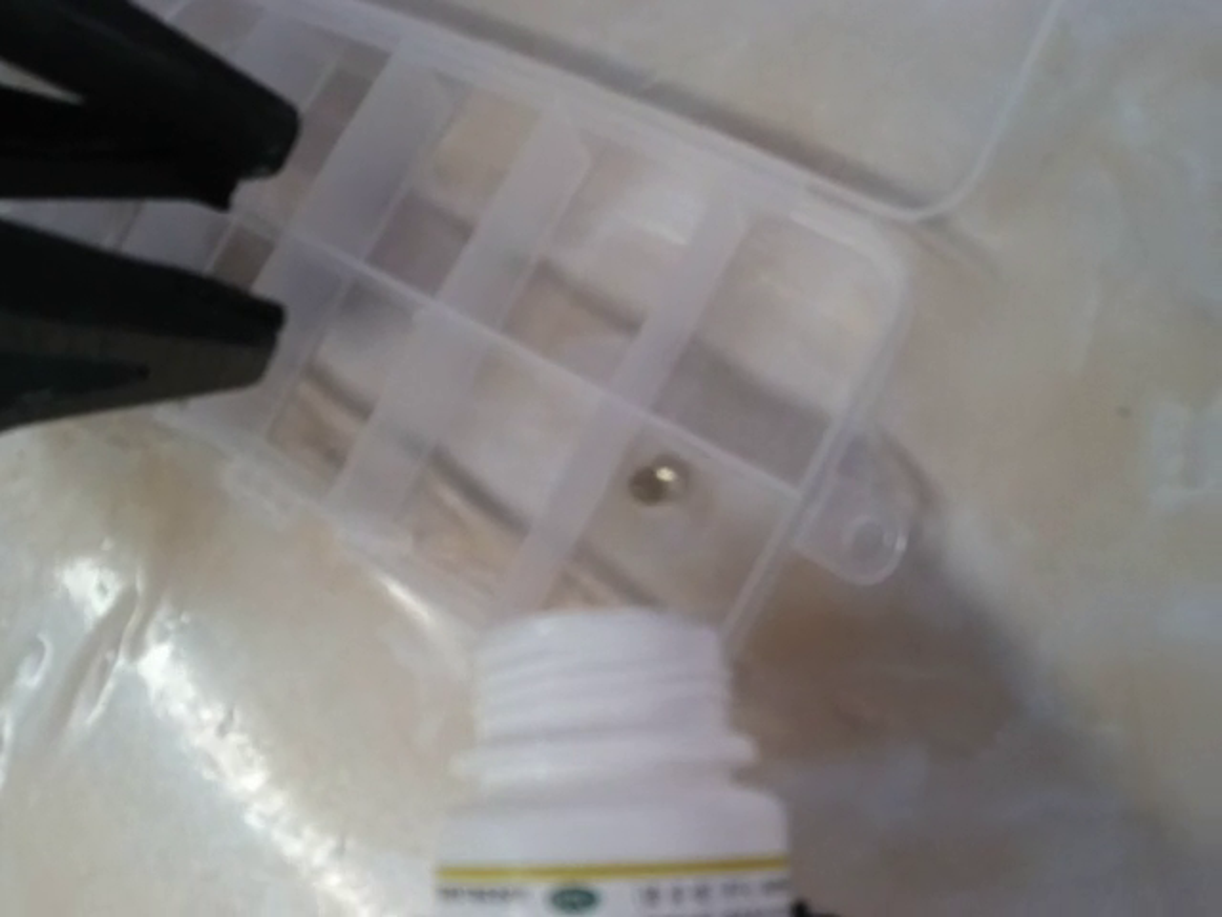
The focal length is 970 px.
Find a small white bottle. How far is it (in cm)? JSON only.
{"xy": [608, 810], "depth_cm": 7.4}
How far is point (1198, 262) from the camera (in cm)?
11.9
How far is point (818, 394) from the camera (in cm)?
12.7
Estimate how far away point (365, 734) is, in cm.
13.2
